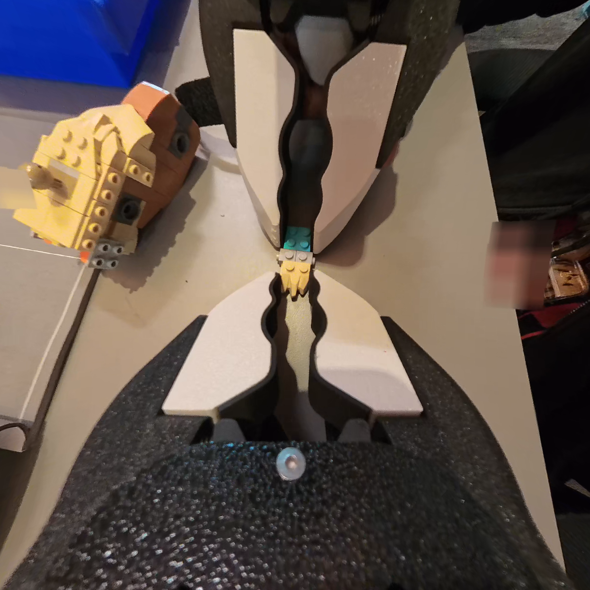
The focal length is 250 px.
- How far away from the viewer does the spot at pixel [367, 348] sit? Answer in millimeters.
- Maybe 80 mm.
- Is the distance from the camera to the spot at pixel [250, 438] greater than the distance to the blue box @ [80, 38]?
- no
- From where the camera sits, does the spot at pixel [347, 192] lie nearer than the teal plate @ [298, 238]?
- yes
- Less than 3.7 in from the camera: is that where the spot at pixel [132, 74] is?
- no
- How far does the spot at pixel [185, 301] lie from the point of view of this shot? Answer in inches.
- Estimated at 5.8 in.
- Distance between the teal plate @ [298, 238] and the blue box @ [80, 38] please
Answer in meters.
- The distance is about 0.181 m.
